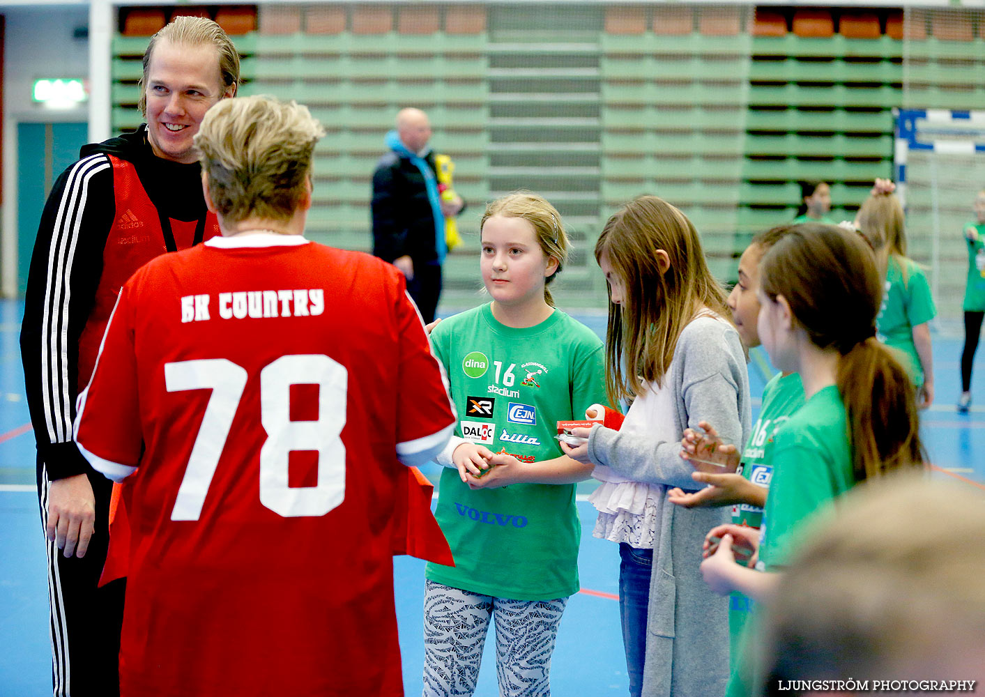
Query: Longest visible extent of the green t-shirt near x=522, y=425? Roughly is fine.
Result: Roughly 0.6m at its longest.
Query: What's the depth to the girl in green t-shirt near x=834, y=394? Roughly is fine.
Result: Close to 2.3m.
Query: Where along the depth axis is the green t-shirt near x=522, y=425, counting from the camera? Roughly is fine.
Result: The green t-shirt near x=522, y=425 sits about 2.9m away.
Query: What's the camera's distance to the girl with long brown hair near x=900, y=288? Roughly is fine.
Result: I'd say 4.9m.
